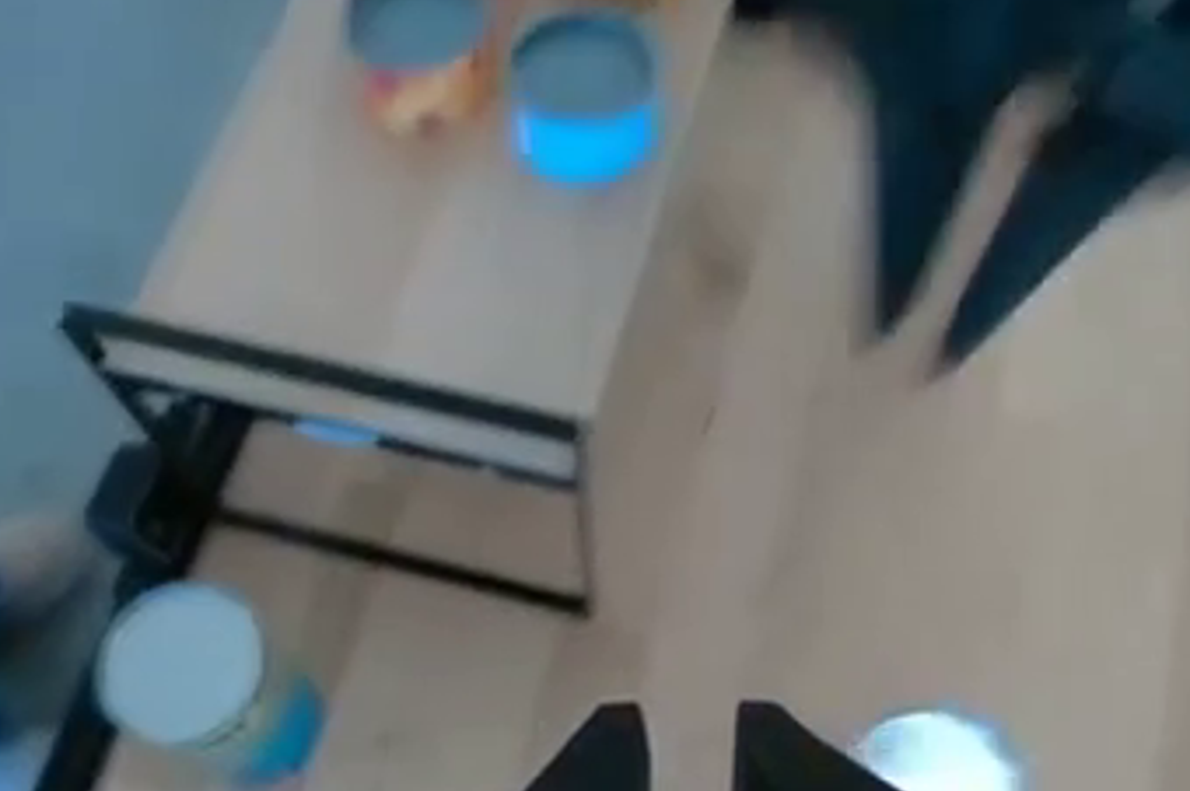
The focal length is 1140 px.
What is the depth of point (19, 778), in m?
1.304
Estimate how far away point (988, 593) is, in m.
0.552
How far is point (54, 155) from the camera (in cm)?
178.5
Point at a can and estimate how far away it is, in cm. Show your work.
Position in the image: (421, 43)
Edges: (362, 64), (490, 28)
Span in the image = sqrt((490 - 362)^2 + (64 - 28)^2) = 133 px
Physical span ≈ 5.5 cm
Distance = focal length * physical span / span in the image = 1140 * 5.5 / 133 = 47.1 cm
